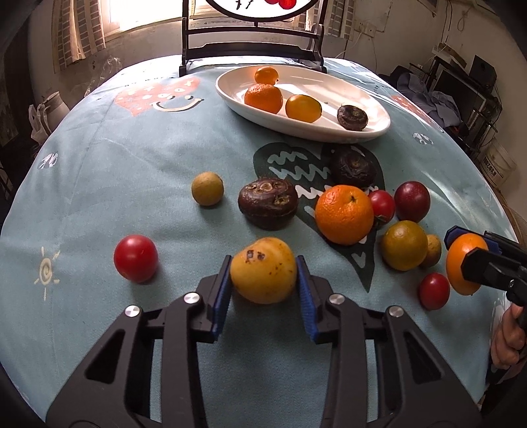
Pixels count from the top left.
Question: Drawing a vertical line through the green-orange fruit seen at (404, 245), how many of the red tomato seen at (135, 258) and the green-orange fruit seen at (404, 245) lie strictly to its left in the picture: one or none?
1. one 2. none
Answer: 1

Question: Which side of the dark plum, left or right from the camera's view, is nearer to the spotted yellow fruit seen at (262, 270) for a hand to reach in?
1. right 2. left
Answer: 2

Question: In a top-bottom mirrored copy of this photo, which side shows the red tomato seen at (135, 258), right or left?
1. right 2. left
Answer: 2

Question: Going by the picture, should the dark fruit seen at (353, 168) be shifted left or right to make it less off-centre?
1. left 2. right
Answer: 1

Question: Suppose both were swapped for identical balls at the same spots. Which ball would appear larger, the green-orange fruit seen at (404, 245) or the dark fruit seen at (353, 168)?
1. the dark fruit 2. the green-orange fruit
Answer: 2

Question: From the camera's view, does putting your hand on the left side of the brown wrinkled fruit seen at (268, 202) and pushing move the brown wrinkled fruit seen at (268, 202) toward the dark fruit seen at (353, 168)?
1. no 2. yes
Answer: 2

